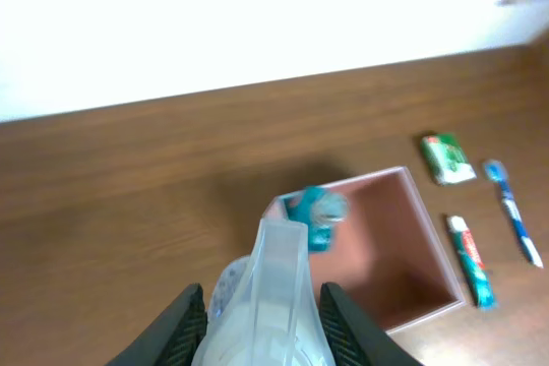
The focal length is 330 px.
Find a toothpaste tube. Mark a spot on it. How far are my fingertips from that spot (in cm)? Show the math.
Where the fingertips would meet: pixel (262, 300), depth ≈ 9.5 cm
Toothpaste tube: pixel (465, 245), depth ≈ 52.8 cm
Ahead = object depth - fingertip depth = 52.8 - 9.5 = 43.3 cm
Right of the fingertips ≈ 32.2 cm
Down from the fingertips ≈ 6.6 cm
Total distance = sqrt(ahead^2 + right^2 + down^2) = sqrt(43.3^2 + 32.2^2 + 6.6^2) = 54.4 cm
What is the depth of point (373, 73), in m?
0.647
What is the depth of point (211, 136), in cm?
53.7
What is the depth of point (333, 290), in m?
0.086
